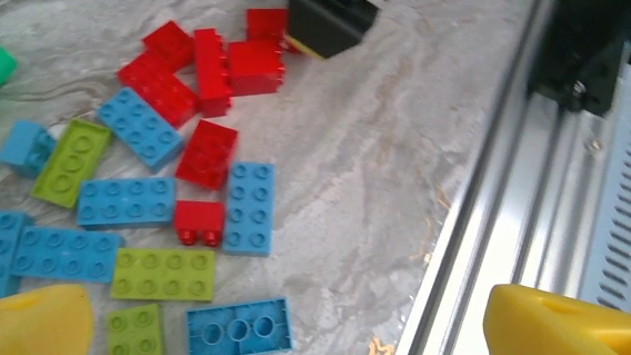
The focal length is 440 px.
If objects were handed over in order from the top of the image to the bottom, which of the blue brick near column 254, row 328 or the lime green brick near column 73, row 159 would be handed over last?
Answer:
The blue brick
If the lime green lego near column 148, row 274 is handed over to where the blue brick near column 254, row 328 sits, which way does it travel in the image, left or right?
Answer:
Right
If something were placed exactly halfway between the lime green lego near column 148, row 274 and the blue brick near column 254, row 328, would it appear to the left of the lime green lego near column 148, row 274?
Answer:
No
